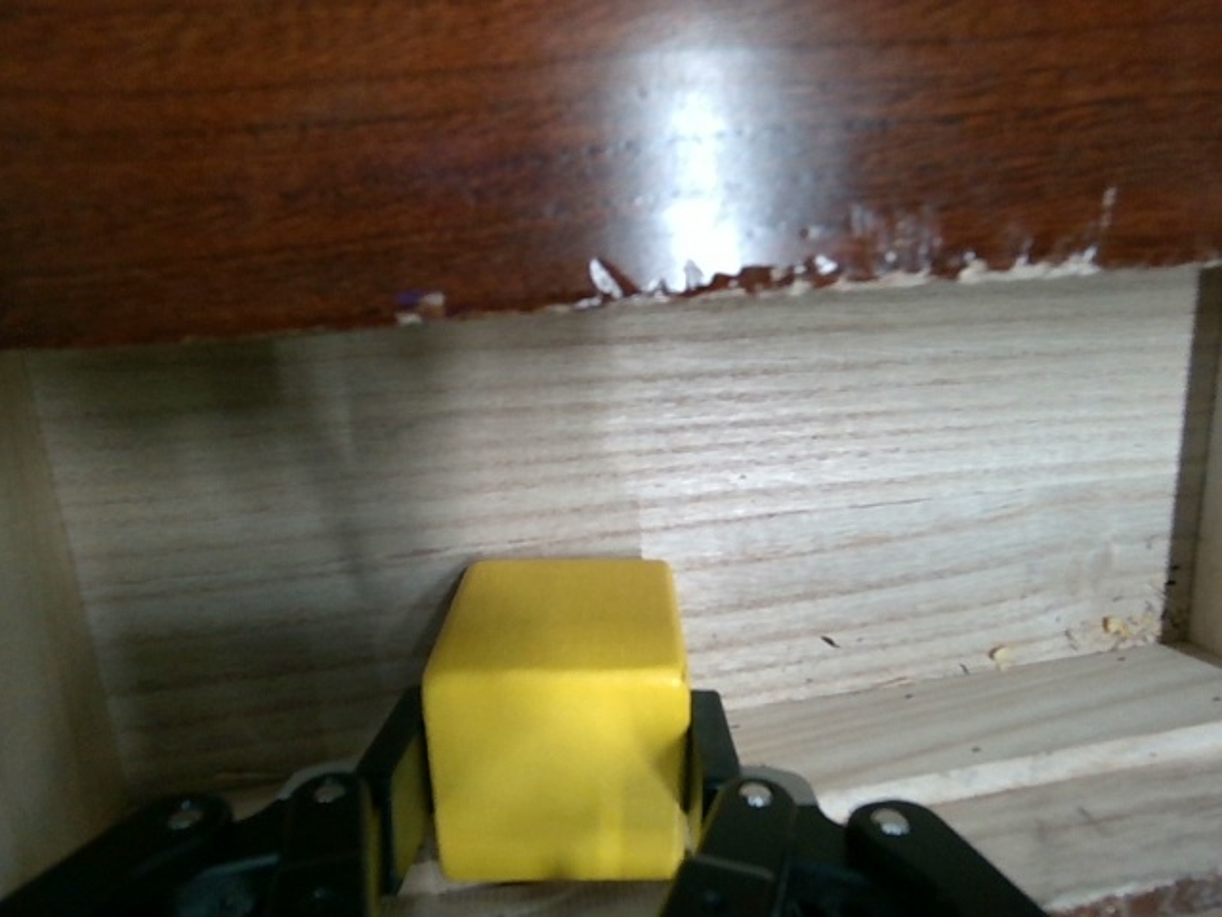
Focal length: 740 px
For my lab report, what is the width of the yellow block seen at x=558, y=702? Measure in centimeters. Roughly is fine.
Around 5 centimeters, I'd say.
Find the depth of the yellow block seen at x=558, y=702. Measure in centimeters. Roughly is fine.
Somewhere near 14 centimeters.
